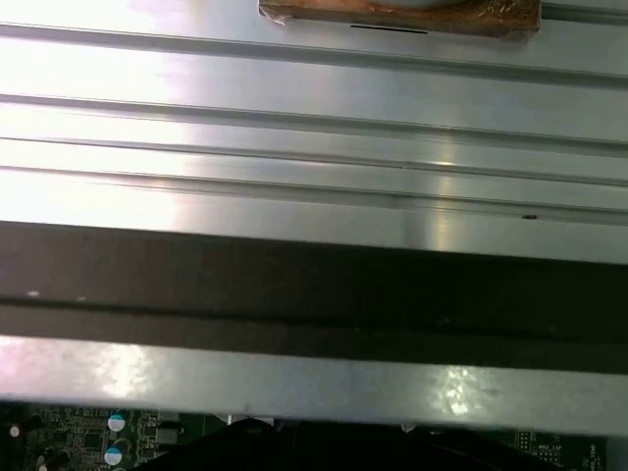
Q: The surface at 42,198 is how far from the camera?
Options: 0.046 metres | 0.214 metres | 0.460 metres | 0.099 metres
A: 0.214 metres
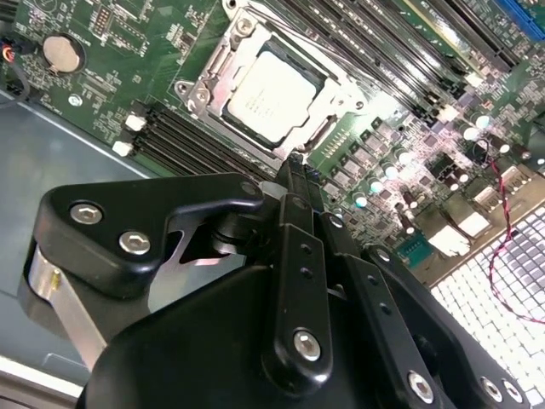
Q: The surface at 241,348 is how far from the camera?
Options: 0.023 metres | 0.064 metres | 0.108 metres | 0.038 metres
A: 0.064 metres
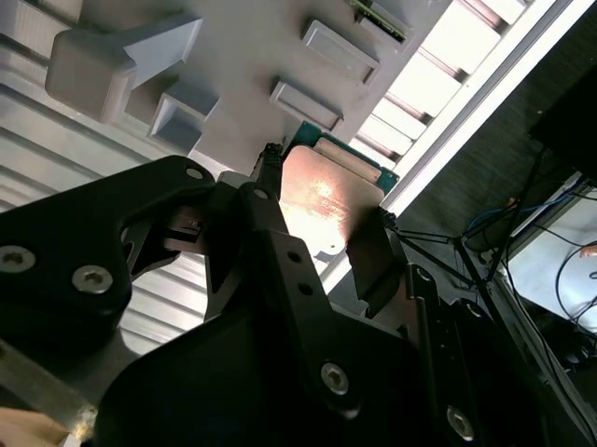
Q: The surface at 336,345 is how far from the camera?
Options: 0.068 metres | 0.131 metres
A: 0.068 metres
